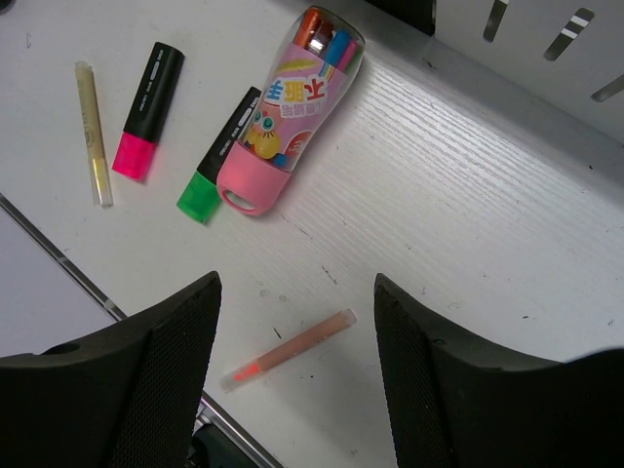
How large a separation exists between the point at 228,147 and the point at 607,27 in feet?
0.712

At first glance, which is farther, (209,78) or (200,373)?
(209,78)

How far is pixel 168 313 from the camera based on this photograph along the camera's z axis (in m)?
0.102

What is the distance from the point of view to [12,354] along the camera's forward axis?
1.210ft

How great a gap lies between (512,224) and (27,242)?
1.331ft

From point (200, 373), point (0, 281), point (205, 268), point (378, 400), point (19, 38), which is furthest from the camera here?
point (0, 281)

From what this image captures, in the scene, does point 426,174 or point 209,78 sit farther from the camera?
point 209,78

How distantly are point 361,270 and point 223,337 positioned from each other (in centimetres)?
12.4

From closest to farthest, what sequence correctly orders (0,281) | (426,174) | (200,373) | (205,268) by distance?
(200,373) < (426,174) < (205,268) < (0,281)

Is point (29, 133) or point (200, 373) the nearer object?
point (200, 373)

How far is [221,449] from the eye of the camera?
0.305m

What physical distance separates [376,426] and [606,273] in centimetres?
17.9

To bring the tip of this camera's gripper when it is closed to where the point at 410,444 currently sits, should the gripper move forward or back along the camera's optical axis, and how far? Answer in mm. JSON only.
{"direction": "back", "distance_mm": 57}

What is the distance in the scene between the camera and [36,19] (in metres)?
0.331

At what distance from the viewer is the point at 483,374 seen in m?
0.055

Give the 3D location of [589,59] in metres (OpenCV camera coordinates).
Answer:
(0.120, -0.078, 0.164)

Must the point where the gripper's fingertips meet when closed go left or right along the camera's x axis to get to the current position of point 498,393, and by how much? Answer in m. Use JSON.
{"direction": "right", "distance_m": 0.031}

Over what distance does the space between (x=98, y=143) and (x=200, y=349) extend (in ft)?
0.871

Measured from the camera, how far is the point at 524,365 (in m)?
0.064

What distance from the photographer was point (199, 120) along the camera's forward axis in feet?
0.964

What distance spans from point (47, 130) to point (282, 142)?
0.242 m

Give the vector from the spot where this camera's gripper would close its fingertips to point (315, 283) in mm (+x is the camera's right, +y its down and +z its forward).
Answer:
(9, 15, 128)

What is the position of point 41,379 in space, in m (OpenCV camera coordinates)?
(-0.037, 0.019, 0.051)

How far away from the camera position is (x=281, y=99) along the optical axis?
0.756 feet

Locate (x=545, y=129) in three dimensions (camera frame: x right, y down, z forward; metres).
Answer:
(0.141, -0.067, 0.229)

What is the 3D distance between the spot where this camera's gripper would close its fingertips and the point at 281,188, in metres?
0.123

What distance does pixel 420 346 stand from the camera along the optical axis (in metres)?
0.085
